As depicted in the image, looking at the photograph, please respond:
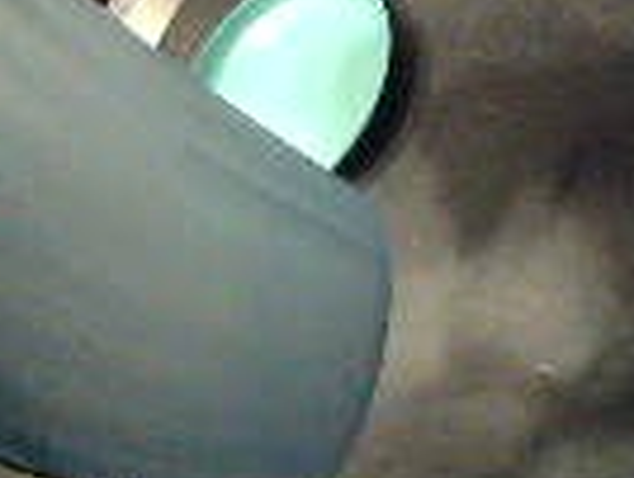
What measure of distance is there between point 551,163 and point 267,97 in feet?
0.920

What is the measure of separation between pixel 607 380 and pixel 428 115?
231mm

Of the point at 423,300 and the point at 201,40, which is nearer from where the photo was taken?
the point at 423,300

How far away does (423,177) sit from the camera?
25.8 centimetres

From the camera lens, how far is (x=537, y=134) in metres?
0.208

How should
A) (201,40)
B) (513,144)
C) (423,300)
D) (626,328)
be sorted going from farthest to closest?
(201,40) → (423,300) → (513,144) → (626,328)

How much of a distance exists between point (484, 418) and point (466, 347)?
51 millimetres

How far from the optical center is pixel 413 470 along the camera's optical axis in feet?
0.807

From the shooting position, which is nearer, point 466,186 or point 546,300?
point 546,300

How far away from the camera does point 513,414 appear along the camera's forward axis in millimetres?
207

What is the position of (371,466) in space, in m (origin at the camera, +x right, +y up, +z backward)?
(0.029, -0.178, -0.266)

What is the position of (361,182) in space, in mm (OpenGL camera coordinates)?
(35, 45, -290)

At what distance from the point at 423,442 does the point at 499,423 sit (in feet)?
0.189

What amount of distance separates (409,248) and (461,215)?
0.046 m

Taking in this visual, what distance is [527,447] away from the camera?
0.199 m

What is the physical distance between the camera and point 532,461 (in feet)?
0.645

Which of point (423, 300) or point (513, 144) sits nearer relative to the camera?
point (513, 144)

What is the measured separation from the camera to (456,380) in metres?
0.232

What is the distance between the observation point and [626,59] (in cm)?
16.7

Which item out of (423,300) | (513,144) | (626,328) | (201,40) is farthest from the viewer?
(201,40)

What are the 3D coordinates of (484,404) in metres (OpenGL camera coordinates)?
(0.102, -0.117, -0.219)

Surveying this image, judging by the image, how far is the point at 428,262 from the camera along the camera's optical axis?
251 millimetres

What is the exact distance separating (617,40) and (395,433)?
0.341 m
